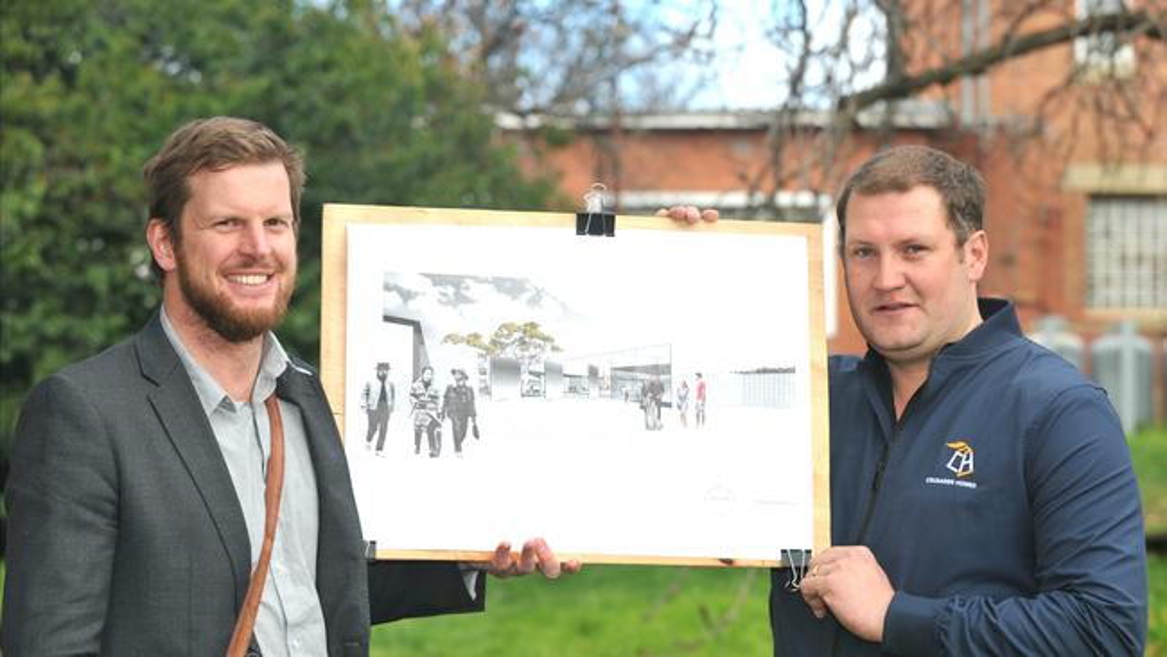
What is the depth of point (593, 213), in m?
3.518
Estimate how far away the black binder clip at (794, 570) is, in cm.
340.0
